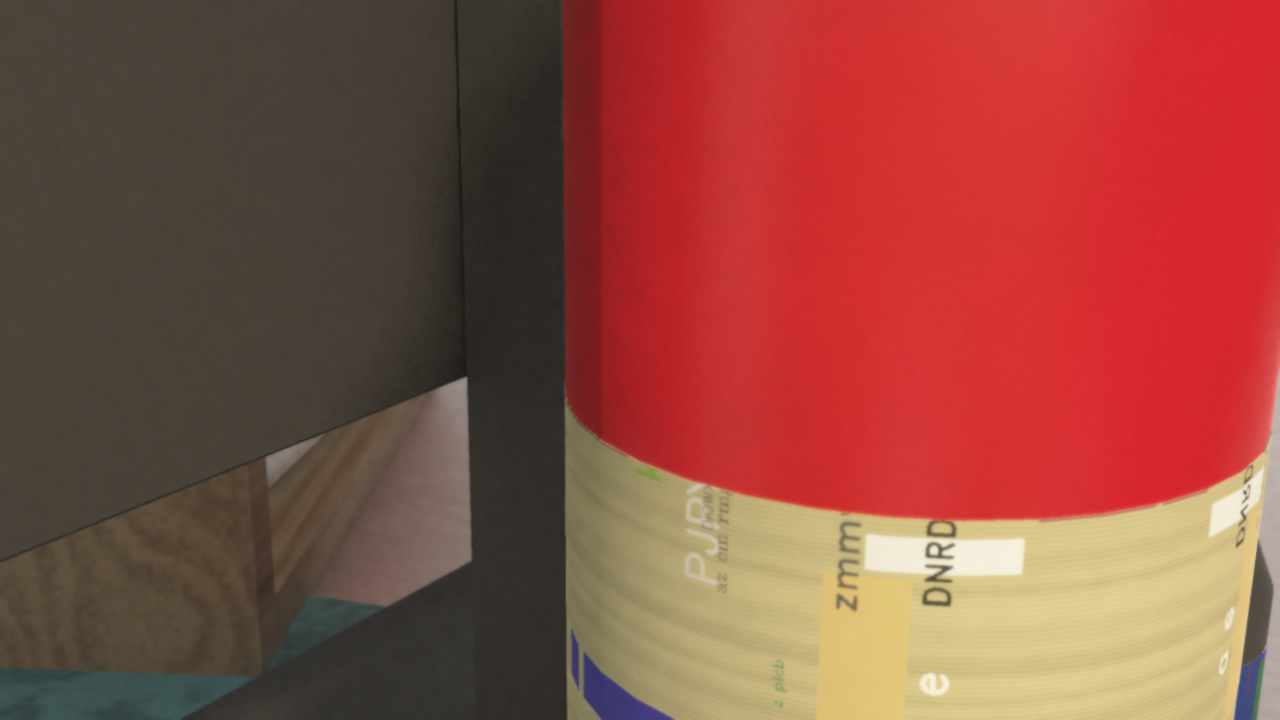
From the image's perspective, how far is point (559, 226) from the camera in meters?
0.317

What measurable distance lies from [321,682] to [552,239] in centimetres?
16.9

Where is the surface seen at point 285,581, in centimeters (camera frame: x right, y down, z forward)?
(-10.4, 6.5, 47.4)

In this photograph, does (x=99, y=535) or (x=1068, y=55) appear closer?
(x=1068, y=55)

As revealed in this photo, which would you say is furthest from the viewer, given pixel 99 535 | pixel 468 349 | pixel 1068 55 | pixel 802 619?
pixel 99 535

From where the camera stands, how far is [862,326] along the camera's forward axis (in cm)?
16.1

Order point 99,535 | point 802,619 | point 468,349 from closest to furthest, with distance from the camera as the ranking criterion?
point 802,619 < point 468,349 < point 99,535

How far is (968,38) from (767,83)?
0.065ft

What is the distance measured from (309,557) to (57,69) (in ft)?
0.909

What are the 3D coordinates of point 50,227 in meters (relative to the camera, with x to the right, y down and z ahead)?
(-0.091, -0.020, 0.248)

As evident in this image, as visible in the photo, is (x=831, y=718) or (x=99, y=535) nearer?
(x=831, y=718)

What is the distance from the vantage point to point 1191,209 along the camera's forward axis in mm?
161

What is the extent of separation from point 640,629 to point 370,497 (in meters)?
0.405

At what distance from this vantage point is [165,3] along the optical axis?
26.0cm

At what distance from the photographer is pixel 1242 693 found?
31.9 cm

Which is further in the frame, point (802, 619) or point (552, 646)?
point (552, 646)

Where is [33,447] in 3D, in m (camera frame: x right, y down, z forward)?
(-0.095, 0.014, 0.253)

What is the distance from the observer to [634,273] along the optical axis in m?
0.176

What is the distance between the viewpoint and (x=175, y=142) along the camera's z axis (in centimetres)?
26.6

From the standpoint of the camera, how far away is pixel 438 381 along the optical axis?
33.5cm

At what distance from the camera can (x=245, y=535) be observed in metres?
0.439

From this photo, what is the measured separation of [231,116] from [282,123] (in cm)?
1.2

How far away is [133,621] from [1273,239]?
1.172ft
